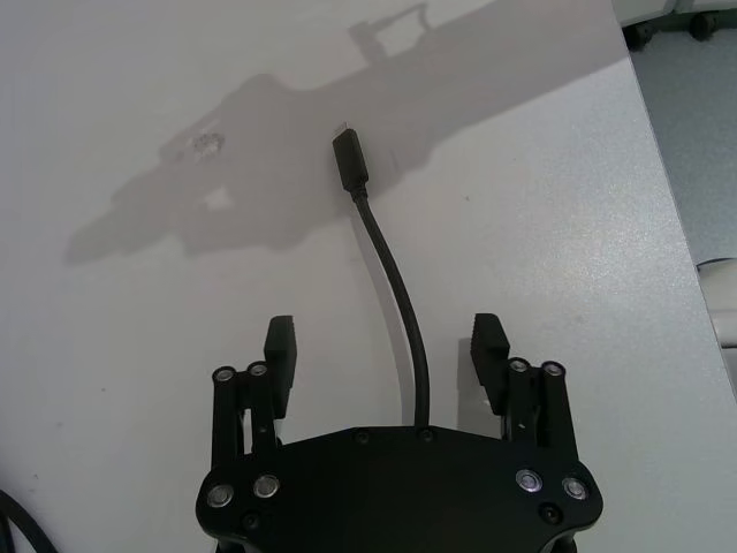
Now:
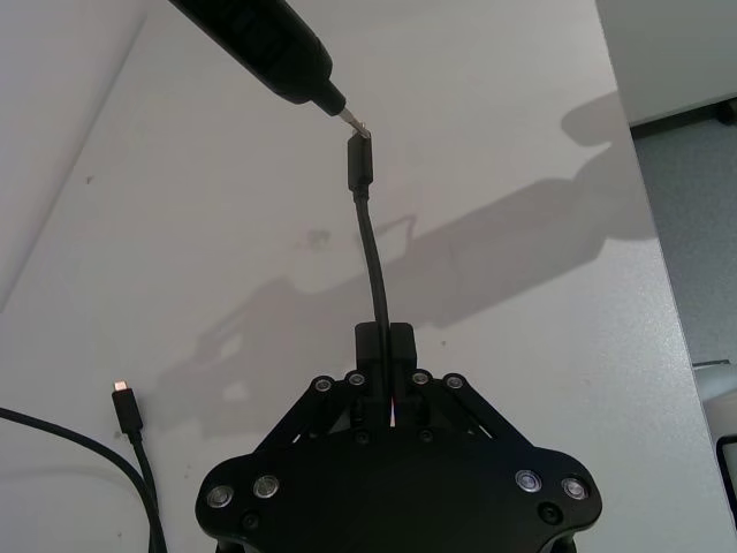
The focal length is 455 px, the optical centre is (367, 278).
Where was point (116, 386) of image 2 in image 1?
out of view
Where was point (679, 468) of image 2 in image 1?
[691, 410]
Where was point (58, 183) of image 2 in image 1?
out of view
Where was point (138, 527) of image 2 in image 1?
out of view
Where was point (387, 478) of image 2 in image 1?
on the gripper
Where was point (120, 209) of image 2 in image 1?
out of view
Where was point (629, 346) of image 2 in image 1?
[623, 263]
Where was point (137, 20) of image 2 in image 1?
out of view
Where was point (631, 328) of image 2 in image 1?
[625, 242]
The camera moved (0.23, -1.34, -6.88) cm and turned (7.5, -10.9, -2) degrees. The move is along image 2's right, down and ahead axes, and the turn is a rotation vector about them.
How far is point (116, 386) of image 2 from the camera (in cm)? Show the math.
Same point in image 1: out of view, so can't triangulate
Depth by eye ≈ 32.2 cm
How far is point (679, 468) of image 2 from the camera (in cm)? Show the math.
Same point in image 1: (691, 410)
Lens distortion: small
With the camera's turn undone = (691, 410) rotated by (-7.5, 10.9, 2) degrees = (862, 526)
Disparity in x = 862 − 679 = 183 px
Pixels from centre = 862 − 367 = 495 px
Depth = (focal length × move right − pixels from centre × move ahead) / disparity = (455 × 0.23 − 495 × (-6.88)) / 183 = (104.65 − (-3405.6)) / 183 = 3510.25 / 183 = 19.2 cm
